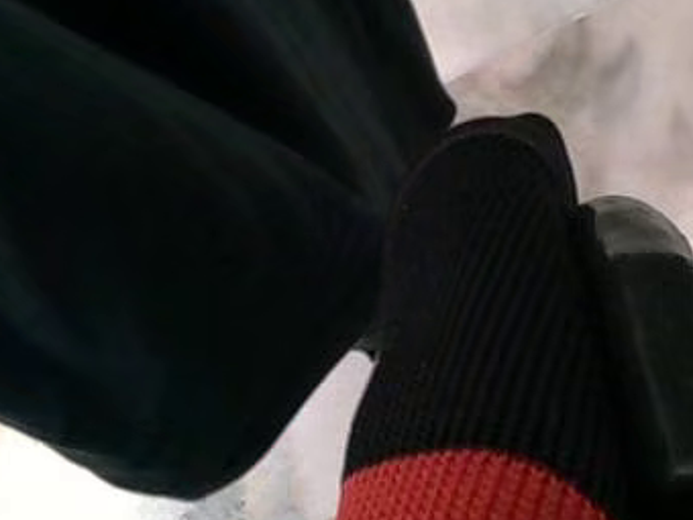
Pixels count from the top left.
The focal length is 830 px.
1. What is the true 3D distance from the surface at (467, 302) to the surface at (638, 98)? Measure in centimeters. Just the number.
73.0
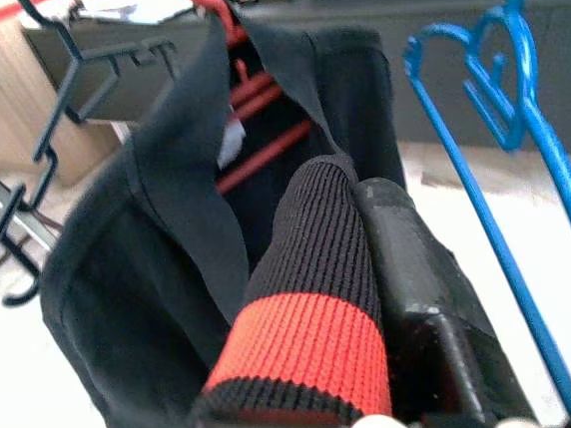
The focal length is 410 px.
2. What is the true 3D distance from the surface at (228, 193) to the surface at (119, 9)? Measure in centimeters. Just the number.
111.3
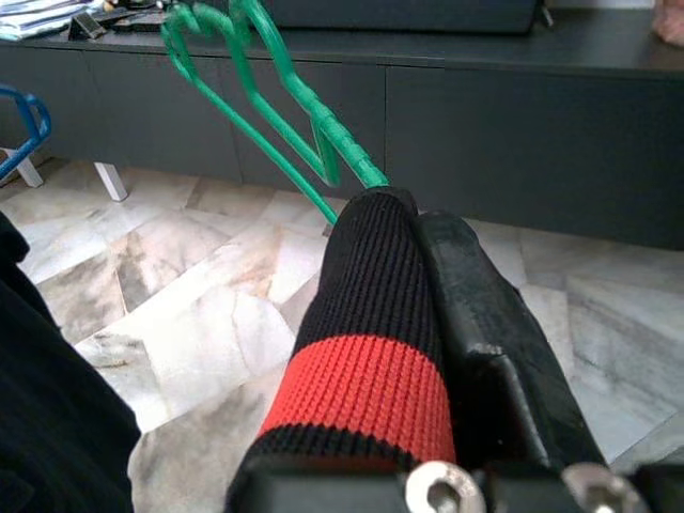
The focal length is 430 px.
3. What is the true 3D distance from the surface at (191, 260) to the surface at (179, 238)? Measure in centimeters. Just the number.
12.2
